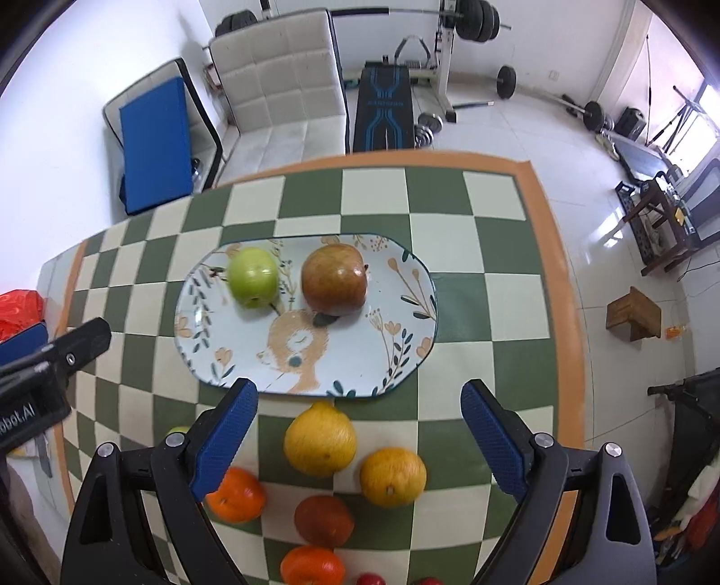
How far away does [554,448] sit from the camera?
0.198ft

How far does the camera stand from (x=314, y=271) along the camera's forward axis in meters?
0.228

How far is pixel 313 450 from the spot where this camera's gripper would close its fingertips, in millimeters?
104

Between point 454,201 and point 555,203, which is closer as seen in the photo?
point 454,201

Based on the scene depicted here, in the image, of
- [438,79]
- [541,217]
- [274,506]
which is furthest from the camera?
[438,79]

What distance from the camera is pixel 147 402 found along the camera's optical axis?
26.6cm

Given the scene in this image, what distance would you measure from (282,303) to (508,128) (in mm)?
1834

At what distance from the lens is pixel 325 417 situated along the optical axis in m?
0.210

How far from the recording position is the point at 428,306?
0.818ft

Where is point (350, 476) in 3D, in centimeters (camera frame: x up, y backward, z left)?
(-16.6, -23.2, 0.7)

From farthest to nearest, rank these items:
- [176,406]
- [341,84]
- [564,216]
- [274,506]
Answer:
[564,216] > [341,84] > [176,406] > [274,506]

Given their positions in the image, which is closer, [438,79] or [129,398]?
[129,398]

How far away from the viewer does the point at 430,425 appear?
0.791ft

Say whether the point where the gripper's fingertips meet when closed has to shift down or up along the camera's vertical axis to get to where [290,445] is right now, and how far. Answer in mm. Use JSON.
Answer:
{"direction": "down", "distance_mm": 75}

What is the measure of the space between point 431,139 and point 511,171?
3.572 feet

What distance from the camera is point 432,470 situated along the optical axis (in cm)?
22.7

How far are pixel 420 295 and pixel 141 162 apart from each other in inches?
39.68

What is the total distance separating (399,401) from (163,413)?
283mm

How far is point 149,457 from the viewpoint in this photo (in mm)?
59

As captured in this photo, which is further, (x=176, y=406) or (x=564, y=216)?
(x=564, y=216)

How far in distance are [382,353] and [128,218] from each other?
3.650 feet

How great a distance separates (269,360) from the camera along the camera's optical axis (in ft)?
0.863

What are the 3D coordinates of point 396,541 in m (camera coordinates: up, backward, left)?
(-0.241, -0.205, -0.040)

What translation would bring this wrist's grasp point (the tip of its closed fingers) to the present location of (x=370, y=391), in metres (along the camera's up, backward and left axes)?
(-0.037, -0.101, -0.010)

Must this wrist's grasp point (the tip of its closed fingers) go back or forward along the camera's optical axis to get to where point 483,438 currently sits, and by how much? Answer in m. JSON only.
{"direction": "back", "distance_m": 0.043}

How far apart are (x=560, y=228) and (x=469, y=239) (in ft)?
3.984

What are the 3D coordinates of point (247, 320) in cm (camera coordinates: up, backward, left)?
(-1.6, -27.8, 11.7)
